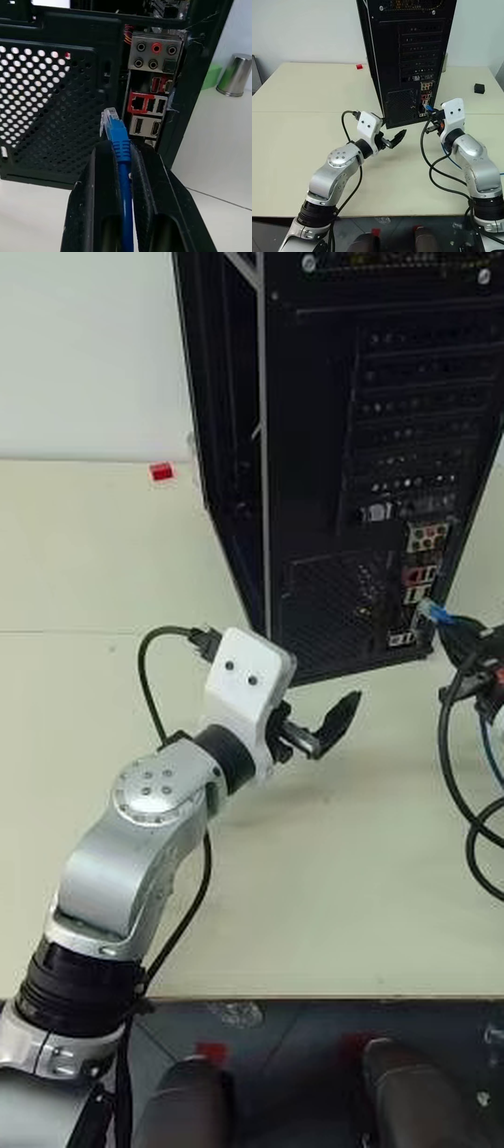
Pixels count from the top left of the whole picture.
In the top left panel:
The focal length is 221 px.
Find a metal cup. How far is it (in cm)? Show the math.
Location: (235, 75)
Endpoints: (227, 95), (242, 53)
Span in the image = √((242 - 227)² + (95 - 53)²) = 45 px
Real span ≈ 9.3 cm
Distance from the camera = focal length · real span / span in the image = 221 · 9.3 / 45 = 45.7 cm
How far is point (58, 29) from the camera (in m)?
0.161
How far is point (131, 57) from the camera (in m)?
0.169
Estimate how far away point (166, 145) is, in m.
0.215
